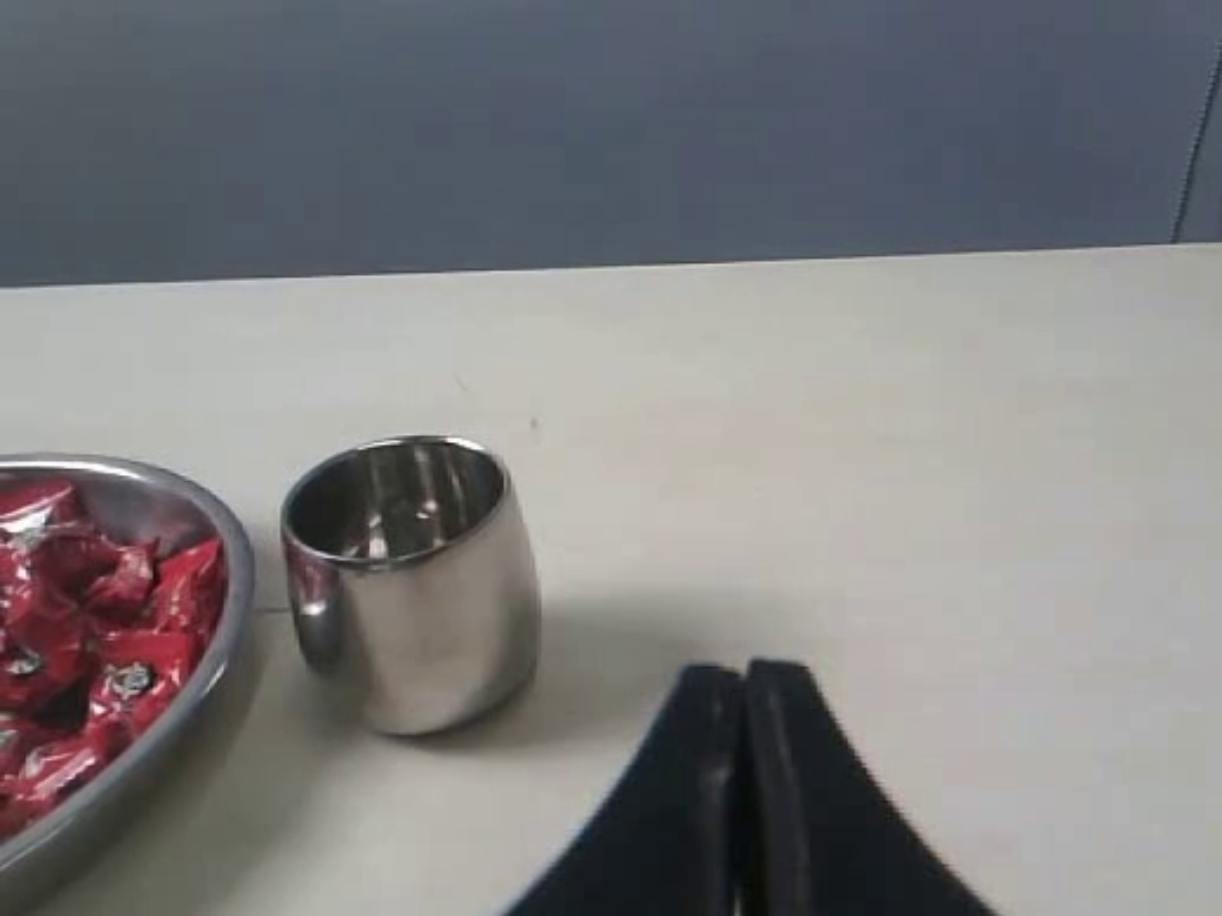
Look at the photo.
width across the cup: 3 inches
